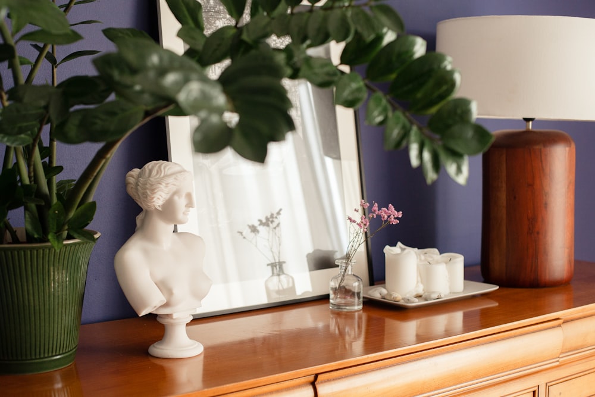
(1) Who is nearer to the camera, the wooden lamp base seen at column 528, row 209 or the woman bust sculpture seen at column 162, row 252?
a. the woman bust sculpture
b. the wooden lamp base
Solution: a. the woman bust sculpture
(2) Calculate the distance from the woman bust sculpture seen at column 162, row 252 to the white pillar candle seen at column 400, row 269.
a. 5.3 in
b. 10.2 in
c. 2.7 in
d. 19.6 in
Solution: d. 19.6 in
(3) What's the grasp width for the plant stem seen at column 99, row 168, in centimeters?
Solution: 2.1 cm.
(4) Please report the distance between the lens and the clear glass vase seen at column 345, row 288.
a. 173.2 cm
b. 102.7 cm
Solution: a. 173.2 cm
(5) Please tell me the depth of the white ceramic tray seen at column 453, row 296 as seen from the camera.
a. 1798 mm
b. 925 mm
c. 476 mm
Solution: a. 1798 mm
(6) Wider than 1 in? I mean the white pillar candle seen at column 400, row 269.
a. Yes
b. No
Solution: a. Yes
